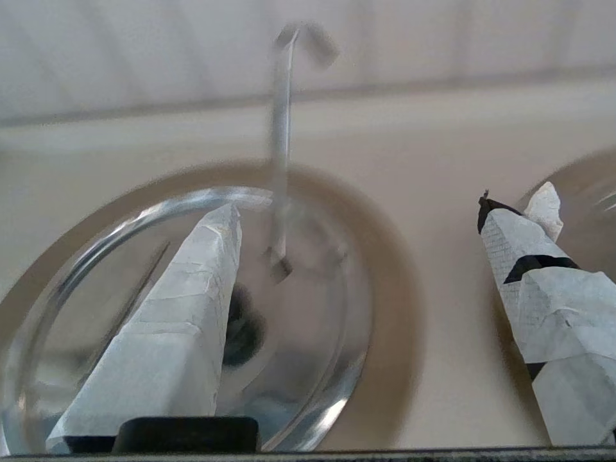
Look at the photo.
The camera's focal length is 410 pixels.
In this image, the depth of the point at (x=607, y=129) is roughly 12.4 inches.
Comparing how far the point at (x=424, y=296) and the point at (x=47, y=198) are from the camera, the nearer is the point at (x=424, y=296).
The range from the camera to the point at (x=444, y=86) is 14.0 inches.
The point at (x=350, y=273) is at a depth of 11.2 inches.
